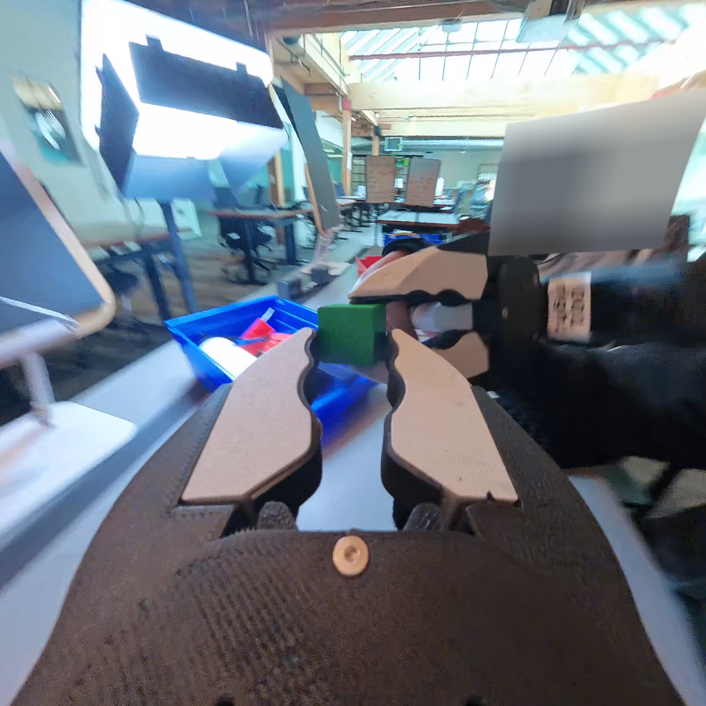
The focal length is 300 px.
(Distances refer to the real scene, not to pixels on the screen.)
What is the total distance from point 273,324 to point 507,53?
273.77 inches

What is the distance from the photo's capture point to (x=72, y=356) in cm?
197.3

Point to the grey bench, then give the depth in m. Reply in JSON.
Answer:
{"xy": [343, 492], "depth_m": 0.340}

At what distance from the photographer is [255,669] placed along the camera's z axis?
3.9 cm

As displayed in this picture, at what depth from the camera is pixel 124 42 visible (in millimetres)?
315

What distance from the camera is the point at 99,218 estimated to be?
4.202 meters

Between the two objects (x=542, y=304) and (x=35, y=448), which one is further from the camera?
(x=35, y=448)

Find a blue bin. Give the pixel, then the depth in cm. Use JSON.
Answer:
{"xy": [233, 324], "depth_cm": 56.9}

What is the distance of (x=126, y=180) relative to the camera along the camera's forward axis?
1.508ft

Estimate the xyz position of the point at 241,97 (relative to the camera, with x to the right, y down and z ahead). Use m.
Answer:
(-0.146, -0.334, 0.386)

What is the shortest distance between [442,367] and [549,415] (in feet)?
1.199

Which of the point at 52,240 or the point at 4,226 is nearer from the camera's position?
the point at 4,226

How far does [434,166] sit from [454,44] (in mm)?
4648

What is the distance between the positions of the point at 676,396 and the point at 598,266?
810mm

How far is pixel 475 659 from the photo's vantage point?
40mm

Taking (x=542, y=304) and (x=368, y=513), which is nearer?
(x=542, y=304)

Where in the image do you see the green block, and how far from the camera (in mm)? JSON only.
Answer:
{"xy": [349, 334], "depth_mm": 126}

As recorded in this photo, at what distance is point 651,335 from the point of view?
0.147 meters

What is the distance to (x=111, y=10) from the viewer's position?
0.299m

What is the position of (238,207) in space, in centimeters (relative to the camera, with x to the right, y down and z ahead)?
(-136.2, -172.5, 352.3)
